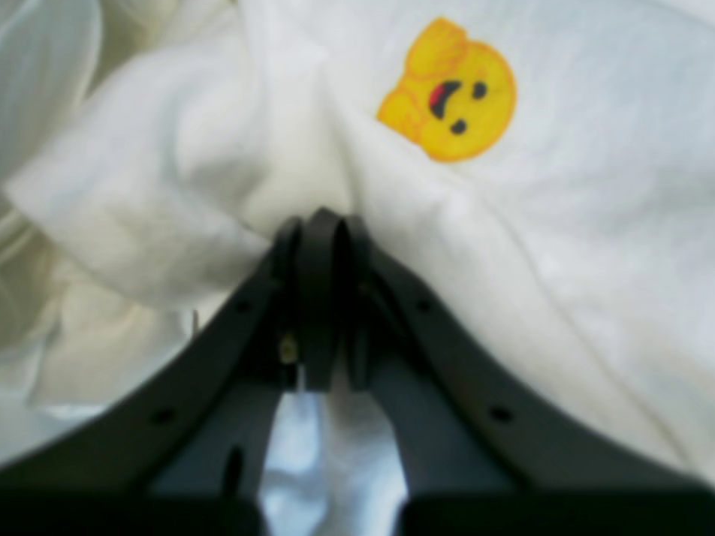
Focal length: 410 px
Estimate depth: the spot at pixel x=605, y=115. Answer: approximately 11.2 centimetres
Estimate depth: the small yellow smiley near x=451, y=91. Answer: approximately 11.5 centimetres
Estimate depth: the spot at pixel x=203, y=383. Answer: approximately 6.3 centimetres
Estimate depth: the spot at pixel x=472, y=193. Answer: approximately 11.5 centimetres
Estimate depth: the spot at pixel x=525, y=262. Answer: approximately 11.5 centimetres
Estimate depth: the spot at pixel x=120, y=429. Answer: approximately 5.4 centimetres
